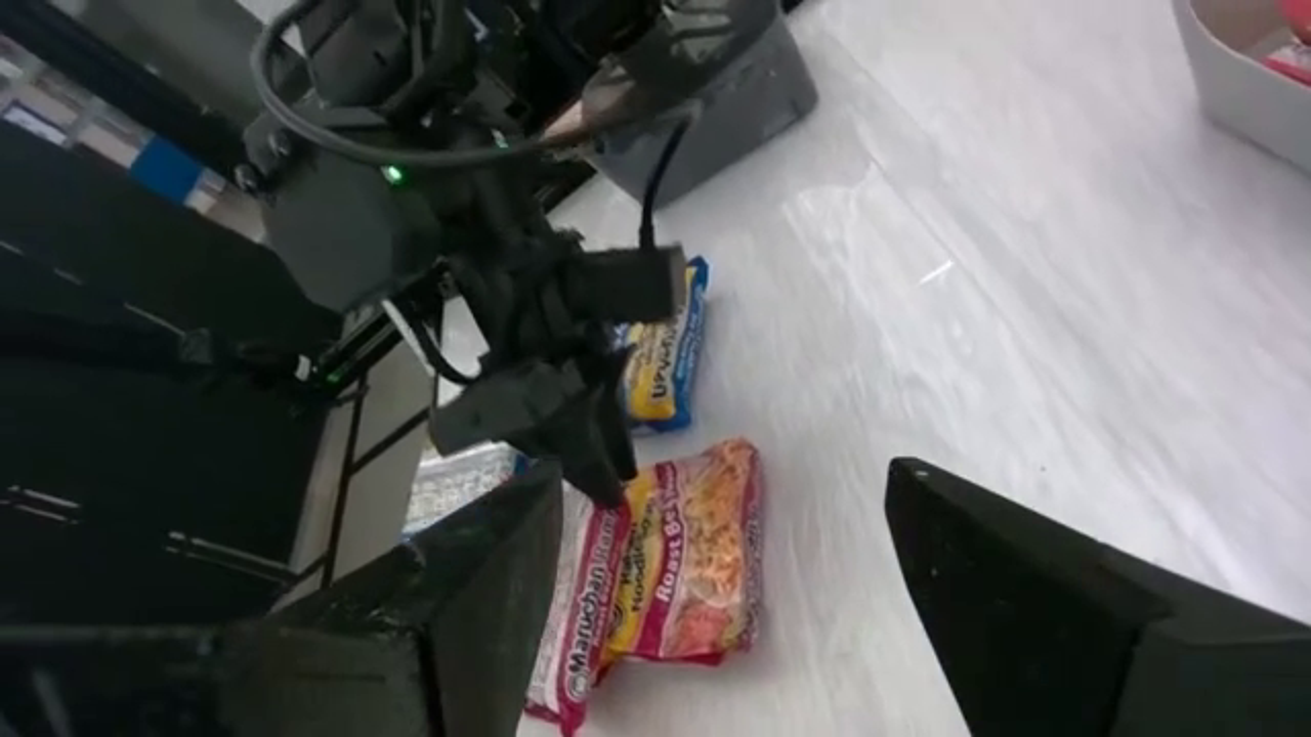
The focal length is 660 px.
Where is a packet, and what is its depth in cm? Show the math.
Pixel: (689, 574)
Endpoints: (682, 461), (682, 660)
Span in the image = 660 − 461 = 199 px
Actual span ≈ 11.0 cm
Depth = focal length × actual span ÷ span in the image = 660 × 11.0 ÷ 199 = 36.5 cm
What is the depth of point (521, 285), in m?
0.315
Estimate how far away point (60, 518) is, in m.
1.964
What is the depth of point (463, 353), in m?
0.687
